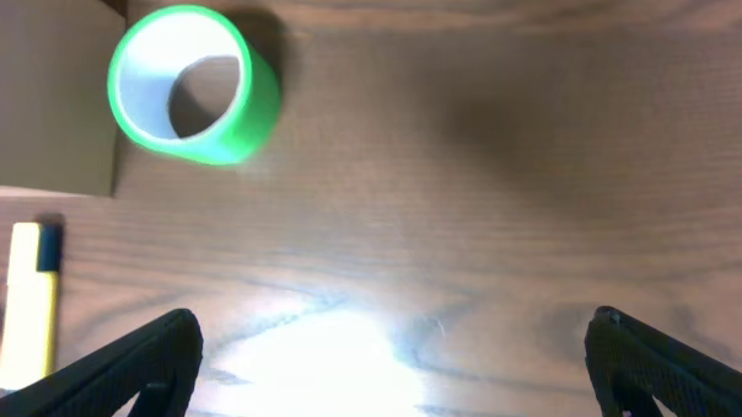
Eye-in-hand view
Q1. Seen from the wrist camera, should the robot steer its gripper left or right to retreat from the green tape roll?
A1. right

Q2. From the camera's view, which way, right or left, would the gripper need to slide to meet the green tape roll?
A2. left

